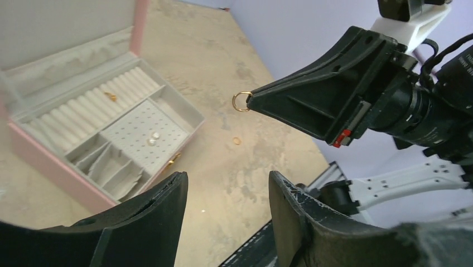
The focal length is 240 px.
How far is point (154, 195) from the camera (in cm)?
9.9
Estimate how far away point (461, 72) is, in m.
0.21
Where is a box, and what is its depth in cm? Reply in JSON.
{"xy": [104, 123], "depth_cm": 35.4}
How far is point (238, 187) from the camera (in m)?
0.54
